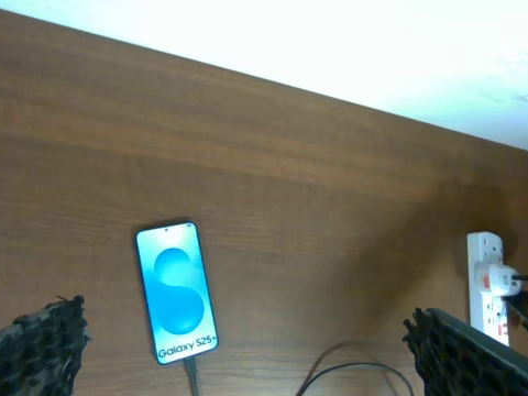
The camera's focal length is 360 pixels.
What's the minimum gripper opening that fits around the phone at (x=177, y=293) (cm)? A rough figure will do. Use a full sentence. In reality, the phone at (x=177, y=293) is 7 cm wide.
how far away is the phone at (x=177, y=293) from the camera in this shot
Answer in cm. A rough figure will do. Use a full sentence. The camera is separated from the phone at (x=177, y=293) by 43 cm.
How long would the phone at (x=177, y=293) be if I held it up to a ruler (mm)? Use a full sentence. The object referred to as the phone at (x=177, y=293) is roughly 157 mm long.
